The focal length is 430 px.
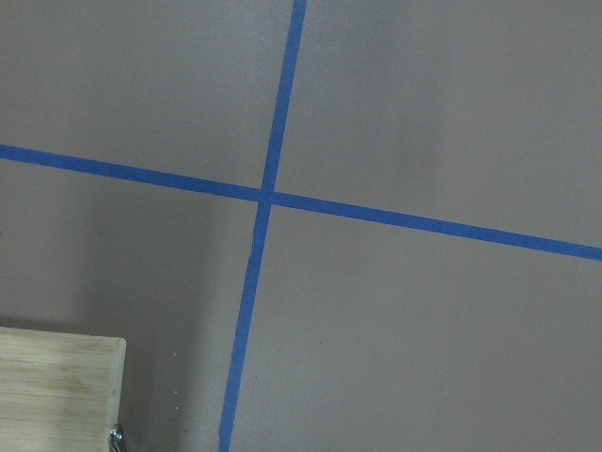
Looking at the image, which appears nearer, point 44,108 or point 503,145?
point 44,108

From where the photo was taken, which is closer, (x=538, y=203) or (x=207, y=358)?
(x=207, y=358)

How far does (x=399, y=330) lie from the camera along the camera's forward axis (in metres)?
0.343

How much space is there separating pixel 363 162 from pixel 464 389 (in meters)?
0.198

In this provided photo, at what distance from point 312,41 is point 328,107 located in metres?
0.053

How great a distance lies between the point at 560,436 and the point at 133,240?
37.6 cm

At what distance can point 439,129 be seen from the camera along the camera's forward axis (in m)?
0.347

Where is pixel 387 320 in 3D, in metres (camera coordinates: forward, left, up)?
(0.342, -0.068, -0.076)

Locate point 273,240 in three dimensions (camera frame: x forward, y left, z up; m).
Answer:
(0.335, 0.022, -0.012)

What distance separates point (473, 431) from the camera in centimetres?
34.8

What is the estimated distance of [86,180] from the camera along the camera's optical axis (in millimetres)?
323

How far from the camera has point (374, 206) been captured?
0.342 m

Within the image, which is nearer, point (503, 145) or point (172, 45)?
point (172, 45)

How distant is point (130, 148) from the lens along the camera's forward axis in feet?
1.069

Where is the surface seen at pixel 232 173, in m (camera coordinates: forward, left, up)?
(0.333, 0.052, 0.039)

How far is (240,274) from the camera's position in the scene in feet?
1.091

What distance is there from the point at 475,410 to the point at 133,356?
0.271m

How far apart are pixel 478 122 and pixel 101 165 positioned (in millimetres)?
296

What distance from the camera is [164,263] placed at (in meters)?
0.327

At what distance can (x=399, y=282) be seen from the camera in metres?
0.343

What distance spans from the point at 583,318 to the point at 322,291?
0.219m
